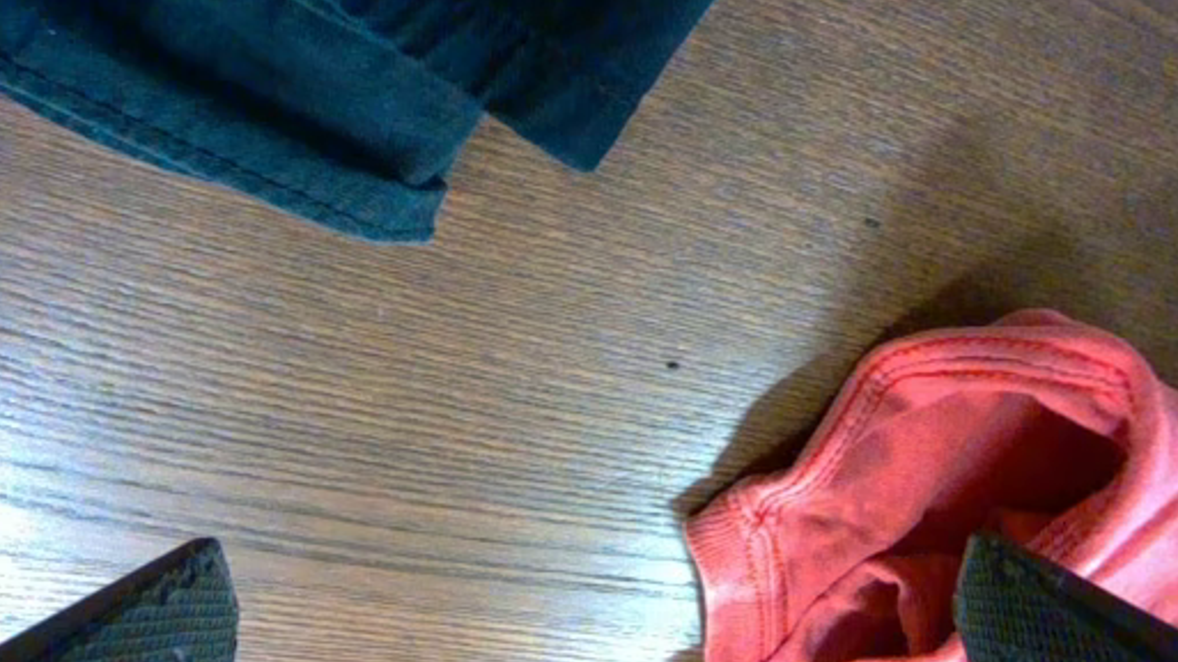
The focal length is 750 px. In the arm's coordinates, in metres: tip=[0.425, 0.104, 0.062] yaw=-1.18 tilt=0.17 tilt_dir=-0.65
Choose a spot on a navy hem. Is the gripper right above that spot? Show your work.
Navy hem: at (324, 35)
Spot straight below the gripper: (550, 350)
Offset right in the image ~ -0.032 m
Offset up in the image ~ 0.064 m
Image right, in the arm's axes = (cos(yaw), sin(yaw)) = (cos(-1.18), sin(-1.18)) = (0.381, -0.925)
Image up, in the arm's axes = (-sin(yaw), cos(yaw)) = (0.925, 0.381)
Move = offset right * image right + offset up * image up = -0.032 * (0.381, -0.925) + 0.064 * (0.925, 0.381) = (0.047, 0.054) m
New position = tip + move = (0.425, 0.104) + (0.047, 0.054) = (0.472, 0.158) m
Length of the move = sqrt(0.047**2 + 0.054**2) = 0.072 m
Lined up (within 0.02 m)? 0.072 >= 0.02, so no
